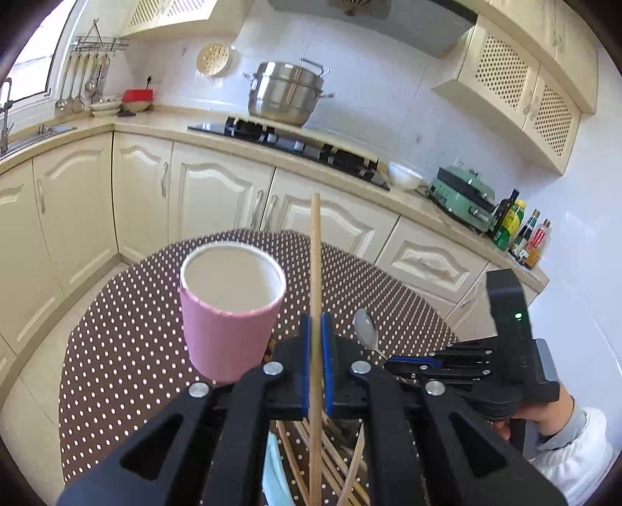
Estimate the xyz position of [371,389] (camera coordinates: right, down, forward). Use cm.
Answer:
(1.9, 4.2, 6.8)

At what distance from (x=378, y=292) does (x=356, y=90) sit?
1038 millimetres

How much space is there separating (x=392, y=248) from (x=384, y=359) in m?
0.52

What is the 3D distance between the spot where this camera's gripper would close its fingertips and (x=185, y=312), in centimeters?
9.3

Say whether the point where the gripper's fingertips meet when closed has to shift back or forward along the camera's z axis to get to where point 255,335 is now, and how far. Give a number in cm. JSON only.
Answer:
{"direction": "forward", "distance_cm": 3.3}

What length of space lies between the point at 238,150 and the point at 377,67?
833 mm

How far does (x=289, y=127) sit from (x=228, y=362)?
0.77 meters

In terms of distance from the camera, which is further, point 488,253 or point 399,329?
point 488,253

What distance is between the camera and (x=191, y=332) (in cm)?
15.9

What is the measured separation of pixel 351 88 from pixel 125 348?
125.5 cm

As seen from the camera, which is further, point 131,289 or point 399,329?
point 399,329

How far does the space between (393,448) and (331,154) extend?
97.5 centimetres

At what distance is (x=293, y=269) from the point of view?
0.38 meters

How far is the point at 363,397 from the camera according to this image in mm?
70

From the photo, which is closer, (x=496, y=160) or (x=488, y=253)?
(x=488, y=253)

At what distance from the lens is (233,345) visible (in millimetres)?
158

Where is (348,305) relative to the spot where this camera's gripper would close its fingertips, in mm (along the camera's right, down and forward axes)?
(52, 31, 214)

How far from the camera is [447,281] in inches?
30.37

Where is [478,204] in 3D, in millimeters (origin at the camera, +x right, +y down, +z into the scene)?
(609, -206, 712)

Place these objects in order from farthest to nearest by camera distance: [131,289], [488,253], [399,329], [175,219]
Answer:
[175,219], [488,253], [399,329], [131,289]

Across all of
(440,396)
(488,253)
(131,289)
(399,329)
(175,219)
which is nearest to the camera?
(440,396)

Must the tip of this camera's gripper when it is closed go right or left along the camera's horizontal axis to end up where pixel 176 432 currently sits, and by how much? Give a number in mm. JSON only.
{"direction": "left", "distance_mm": 42}

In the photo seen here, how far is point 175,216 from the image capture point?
0.82 meters

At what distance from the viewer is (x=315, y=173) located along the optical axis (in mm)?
659

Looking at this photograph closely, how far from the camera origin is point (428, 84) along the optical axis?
0.84m

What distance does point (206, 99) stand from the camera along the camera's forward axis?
104.9cm

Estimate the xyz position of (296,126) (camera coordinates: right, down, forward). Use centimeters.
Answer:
(-6.5, -51.8, 82.7)
